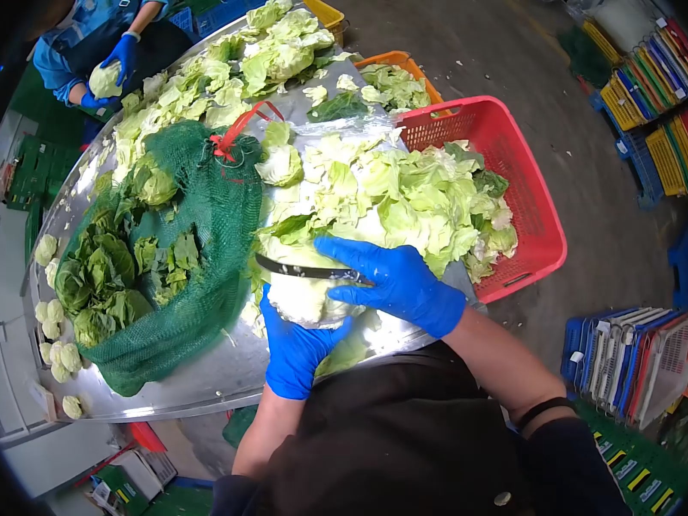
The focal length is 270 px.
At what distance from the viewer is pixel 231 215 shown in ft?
1.499

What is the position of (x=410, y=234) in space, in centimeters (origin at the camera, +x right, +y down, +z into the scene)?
(11.8, -4.1, 45.7)

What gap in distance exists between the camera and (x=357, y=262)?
11.17 inches

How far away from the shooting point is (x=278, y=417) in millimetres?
298

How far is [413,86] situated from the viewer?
42.18 inches

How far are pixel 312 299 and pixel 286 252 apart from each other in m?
0.073

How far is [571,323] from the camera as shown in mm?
1237

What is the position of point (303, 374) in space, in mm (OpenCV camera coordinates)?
(-54, 152, 321)

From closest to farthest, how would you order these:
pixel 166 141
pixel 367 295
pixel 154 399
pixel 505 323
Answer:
pixel 367 295 → pixel 166 141 → pixel 154 399 → pixel 505 323

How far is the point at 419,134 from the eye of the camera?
0.847 m

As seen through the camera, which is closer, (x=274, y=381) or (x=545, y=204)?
(x=274, y=381)

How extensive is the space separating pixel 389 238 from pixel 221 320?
376 millimetres

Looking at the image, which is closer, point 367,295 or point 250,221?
point 367,295

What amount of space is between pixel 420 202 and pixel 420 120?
1.526ft

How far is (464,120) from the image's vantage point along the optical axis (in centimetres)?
81.2

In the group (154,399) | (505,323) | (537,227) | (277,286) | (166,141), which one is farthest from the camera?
(505,323)

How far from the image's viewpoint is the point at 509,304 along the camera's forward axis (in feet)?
4.414

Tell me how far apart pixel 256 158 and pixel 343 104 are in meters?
0.225

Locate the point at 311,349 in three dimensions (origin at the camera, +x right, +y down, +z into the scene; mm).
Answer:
(-44, 122, 341)

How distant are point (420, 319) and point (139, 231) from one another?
74.2 centimetres

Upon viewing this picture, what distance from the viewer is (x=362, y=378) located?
1.187 feet

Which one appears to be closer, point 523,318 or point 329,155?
point 329,155

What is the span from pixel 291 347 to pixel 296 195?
0.318m
